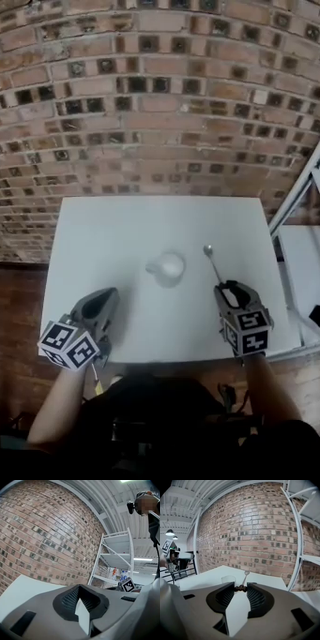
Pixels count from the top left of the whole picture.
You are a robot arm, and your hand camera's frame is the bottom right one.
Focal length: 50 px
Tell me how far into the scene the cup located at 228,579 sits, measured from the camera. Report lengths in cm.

29.3cm.

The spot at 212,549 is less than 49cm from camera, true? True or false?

False.

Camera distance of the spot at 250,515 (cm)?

43.0cm.

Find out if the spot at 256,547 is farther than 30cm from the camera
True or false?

True.

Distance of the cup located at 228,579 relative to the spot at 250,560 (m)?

0.334m.

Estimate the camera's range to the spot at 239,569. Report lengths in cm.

61.1cm.

